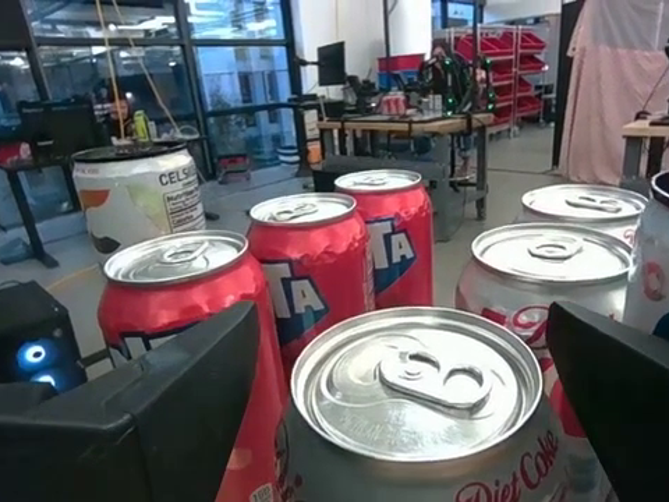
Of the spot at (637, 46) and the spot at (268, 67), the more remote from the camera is the spot at (268, 67).
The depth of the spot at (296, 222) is 0.21 m.
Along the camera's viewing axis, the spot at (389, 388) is 0.09 m out.
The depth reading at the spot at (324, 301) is 0.22 m.
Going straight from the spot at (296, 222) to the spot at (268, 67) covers 5.09 m.
